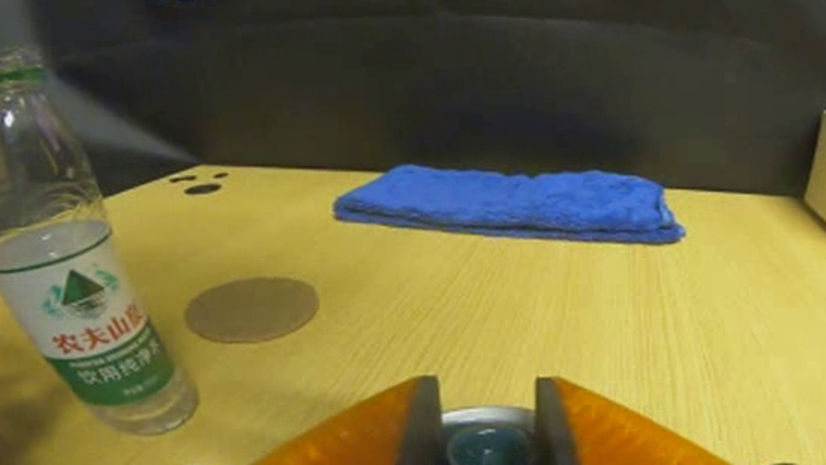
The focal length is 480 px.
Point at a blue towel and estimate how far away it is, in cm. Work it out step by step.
Position in the image: (560, 204)
Endpoints: (343, 196), (668, 209)
Size in the image = √((668 - 343)² + (209 - 196)²) = 325 px
Real size ≈ 38.2 cm
Distance from the camera = focal length × real size / size in the image = 480 × 38.2 / 325 = 56.4 cm
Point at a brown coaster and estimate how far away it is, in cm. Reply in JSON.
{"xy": [251, 310], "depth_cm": 34.1}
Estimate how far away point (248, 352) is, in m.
0.287
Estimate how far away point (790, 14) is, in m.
0.479
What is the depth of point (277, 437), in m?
0.211
